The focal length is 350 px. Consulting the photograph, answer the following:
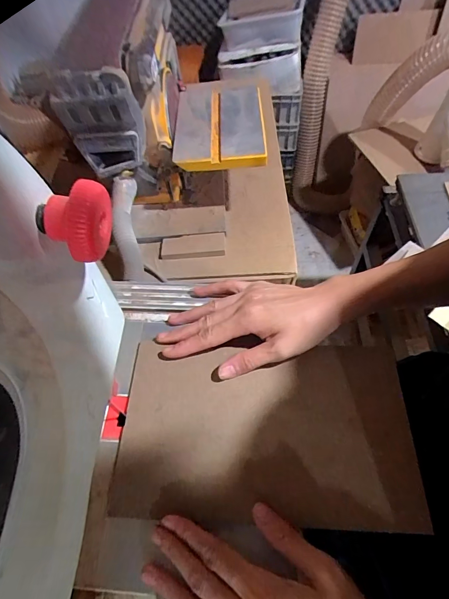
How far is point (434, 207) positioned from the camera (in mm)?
867

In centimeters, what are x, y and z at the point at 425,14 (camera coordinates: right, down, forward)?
(90.1, -127.6, 157.6)

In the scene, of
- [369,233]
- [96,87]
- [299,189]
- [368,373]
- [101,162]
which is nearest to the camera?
[368,373]

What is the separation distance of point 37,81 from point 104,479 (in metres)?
0.53

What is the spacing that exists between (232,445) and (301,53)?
1.72 m

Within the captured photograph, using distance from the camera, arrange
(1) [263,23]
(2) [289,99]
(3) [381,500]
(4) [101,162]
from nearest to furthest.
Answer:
(3) [381,500] < (4) [101,162] < (1) [263,23] < (2) [289,99]

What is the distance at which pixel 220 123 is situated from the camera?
65.8 cm

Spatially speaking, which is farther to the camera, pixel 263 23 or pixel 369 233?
pixel 263 23

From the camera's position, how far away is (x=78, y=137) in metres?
0.56

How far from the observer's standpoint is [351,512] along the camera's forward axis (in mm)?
273

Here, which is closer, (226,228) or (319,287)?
(319,287)

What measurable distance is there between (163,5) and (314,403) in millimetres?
760

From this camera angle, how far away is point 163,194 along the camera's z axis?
685mm

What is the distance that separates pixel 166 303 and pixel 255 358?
0.407 ft

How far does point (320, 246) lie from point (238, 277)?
4.054 feet

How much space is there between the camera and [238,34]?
1.34 m

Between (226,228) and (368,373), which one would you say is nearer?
(368,373)

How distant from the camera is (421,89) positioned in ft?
4.33

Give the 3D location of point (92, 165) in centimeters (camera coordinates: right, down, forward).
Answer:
(-22.6, -23.0, 60.4)

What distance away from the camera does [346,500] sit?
27.7 centimetres

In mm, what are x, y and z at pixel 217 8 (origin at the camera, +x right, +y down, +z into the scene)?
(-25, -1086, 1313)

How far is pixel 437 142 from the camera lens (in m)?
1.29

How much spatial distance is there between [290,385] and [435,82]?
1.51m
